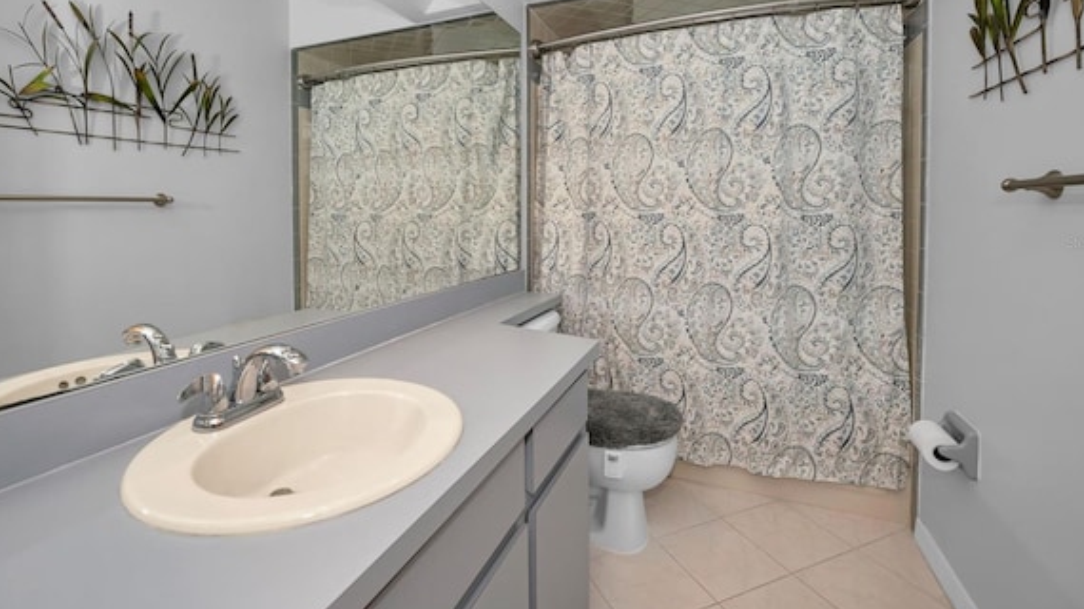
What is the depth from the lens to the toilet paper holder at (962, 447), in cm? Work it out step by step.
Edges: (948, 411), (975, 480)
Physical size parallel to the image plane ≈ 21.7 cm
Apparent size = √((975 − 948)² + (480 − 411)²) = 74 px
Focal length ≈ 490 px
Depth = focal length × physical size ÷ apparent size = 490 × 21.7 ÷ 74 = 143.7 cm
